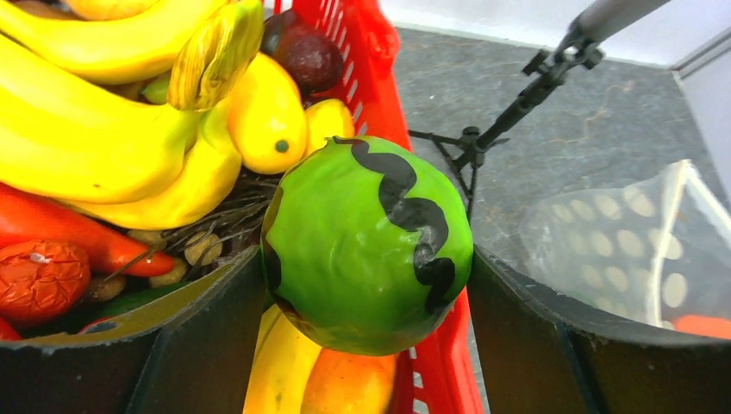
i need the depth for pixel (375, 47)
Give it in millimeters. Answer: Roughly 228 millimeters.
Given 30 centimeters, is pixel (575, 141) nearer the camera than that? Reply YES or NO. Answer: NO
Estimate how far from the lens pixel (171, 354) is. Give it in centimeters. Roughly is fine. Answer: Roughly 8 centimeters.
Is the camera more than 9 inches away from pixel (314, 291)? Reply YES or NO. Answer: NO
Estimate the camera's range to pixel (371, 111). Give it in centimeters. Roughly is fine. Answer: Somewhere near 23 centimeters.
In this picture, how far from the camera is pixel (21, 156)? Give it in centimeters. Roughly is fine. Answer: It's roughly 16 centimeters from the lens.
